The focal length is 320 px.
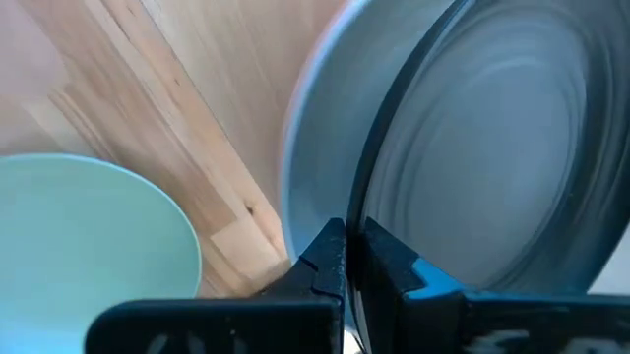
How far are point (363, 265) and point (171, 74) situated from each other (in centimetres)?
23.8

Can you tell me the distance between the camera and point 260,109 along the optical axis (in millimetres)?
289

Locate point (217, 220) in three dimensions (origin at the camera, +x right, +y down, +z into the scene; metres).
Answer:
(-0.101, 0.041, 0.311)

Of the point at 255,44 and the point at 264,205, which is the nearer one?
the point at 255,44

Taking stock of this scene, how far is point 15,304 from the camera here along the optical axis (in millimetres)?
258

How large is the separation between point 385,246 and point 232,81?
0.235 metres

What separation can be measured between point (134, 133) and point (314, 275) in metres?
0.252

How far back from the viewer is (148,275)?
0.972 feet

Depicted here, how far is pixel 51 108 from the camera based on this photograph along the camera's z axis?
0.235 m

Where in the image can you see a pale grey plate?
(320, 147)

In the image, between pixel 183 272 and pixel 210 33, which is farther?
pixel 183 272

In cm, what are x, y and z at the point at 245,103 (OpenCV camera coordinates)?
(-6.7, -6.6, 28.3)

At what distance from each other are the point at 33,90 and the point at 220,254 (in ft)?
0.654

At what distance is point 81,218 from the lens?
0.266 metres

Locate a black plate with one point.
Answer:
[492,147]

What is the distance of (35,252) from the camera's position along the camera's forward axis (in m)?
0.260

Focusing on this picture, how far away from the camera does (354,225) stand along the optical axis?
0.097m

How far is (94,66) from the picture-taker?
236 millimetres
